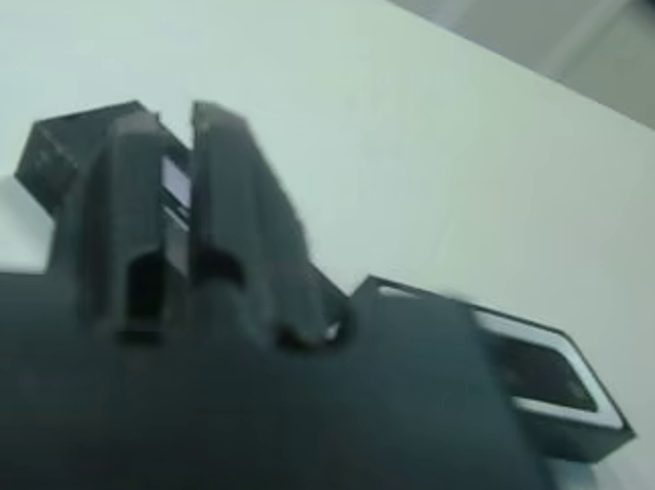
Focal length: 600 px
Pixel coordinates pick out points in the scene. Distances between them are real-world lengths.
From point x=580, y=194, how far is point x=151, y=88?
38.3 cm
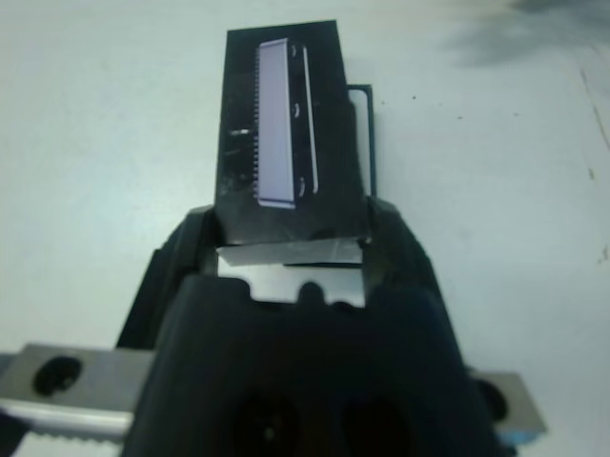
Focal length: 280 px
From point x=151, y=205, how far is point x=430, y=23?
23.6 cm
